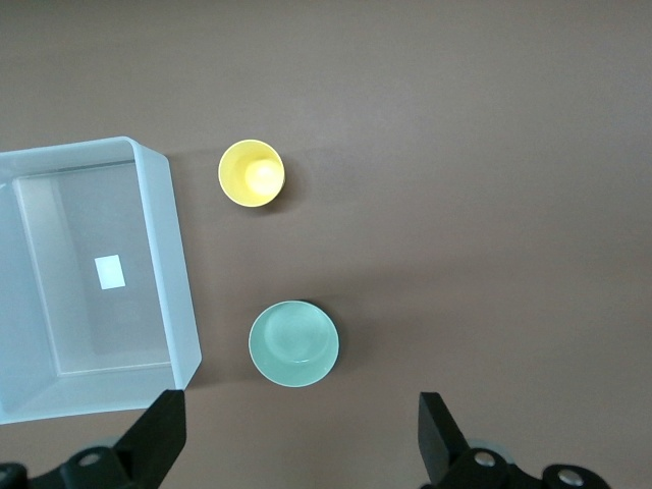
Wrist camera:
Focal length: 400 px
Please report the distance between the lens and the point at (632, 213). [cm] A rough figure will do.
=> 53
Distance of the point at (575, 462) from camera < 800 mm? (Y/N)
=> Y
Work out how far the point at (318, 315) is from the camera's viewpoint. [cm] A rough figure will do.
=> 57
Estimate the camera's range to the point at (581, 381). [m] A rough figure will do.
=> 0.58
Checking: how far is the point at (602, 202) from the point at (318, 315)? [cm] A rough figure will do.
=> 42
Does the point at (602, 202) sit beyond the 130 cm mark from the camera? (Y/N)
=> N
